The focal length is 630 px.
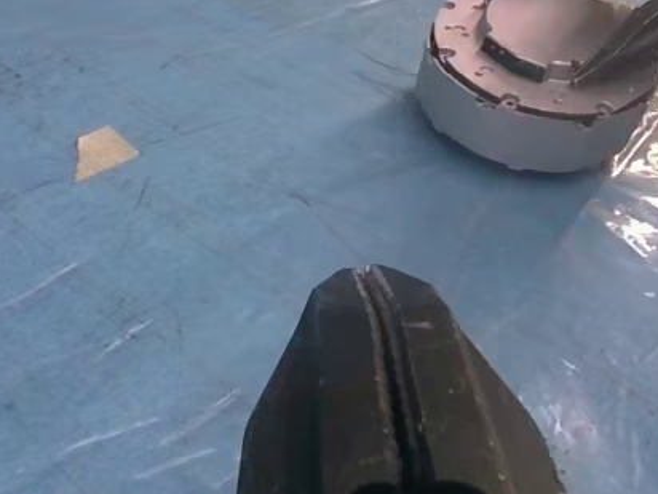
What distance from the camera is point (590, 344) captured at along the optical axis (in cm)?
19.1

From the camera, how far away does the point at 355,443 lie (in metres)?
0.062

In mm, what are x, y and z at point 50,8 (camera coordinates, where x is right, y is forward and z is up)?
(-148, 323, 127)

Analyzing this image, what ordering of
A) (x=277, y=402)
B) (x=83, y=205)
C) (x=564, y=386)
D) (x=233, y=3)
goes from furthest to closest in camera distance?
(x=233, y=3) > (x=83, y=205) > (x=564, y=386) > (x=277, y=402)

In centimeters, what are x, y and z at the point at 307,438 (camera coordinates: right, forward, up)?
(-0.2, 6.6, -2.0)

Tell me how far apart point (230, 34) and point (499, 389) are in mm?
290

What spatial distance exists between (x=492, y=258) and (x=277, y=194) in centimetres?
7.8

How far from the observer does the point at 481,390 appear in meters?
0.070

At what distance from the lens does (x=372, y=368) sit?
71 millimetres

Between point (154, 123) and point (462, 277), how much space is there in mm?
137

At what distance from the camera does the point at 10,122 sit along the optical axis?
241mm

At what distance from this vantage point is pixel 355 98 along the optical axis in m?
0.287

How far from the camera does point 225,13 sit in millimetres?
341

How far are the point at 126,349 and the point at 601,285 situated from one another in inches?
6.00

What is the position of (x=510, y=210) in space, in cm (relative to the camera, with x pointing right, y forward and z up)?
(6.8, 23.8, 1.4)

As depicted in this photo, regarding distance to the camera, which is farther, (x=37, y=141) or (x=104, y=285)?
(x=37, y=141)

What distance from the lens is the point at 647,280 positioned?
0.715ft

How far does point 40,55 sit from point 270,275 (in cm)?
17.8

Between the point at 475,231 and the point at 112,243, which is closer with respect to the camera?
the point at 112,243

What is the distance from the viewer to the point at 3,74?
0.882ft

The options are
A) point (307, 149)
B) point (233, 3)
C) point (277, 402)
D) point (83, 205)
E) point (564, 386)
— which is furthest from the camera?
point (233, 3)
